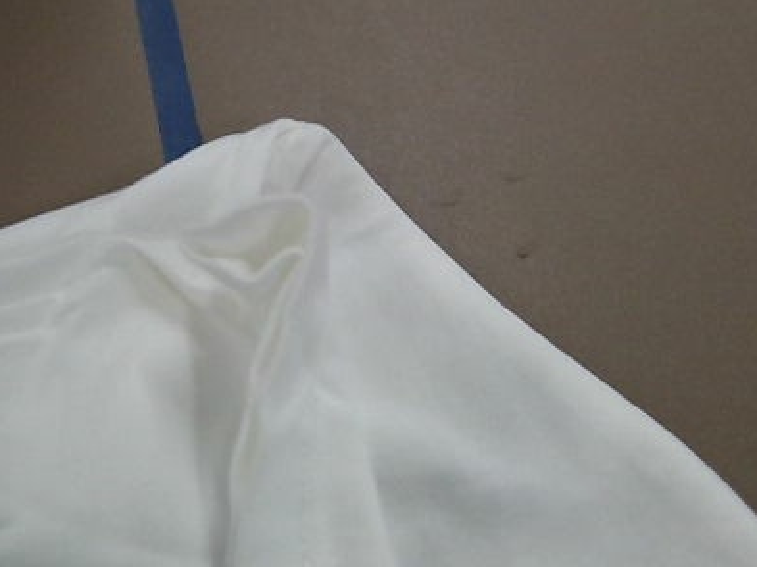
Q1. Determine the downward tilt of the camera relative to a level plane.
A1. 65 deg

